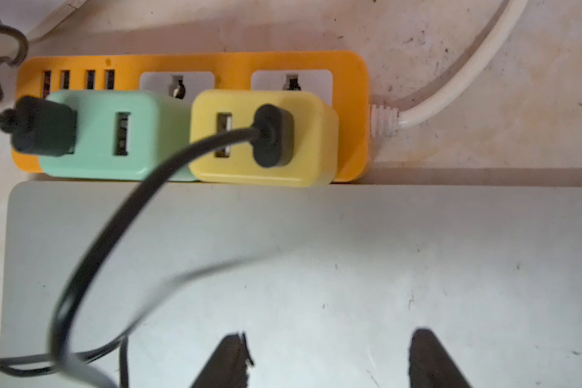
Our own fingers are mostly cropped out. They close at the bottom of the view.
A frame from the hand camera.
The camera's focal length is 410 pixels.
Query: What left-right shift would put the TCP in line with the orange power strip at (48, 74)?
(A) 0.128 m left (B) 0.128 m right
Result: A
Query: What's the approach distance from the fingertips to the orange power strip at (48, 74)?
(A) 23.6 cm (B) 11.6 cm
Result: B
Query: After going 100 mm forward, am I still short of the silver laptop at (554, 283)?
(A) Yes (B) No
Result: B
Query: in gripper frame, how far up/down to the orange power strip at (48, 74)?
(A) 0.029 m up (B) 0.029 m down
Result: A
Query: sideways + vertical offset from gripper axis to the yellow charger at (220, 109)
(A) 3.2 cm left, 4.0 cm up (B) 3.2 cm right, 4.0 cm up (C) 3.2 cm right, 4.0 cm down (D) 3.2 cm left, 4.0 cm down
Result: A
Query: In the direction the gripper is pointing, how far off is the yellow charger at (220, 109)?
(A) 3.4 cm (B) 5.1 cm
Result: B
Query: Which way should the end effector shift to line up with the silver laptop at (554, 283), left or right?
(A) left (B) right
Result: B
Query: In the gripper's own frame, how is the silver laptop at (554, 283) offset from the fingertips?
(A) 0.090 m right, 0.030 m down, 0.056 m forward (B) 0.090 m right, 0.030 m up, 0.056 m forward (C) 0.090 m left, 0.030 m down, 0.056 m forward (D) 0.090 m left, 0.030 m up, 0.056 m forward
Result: A
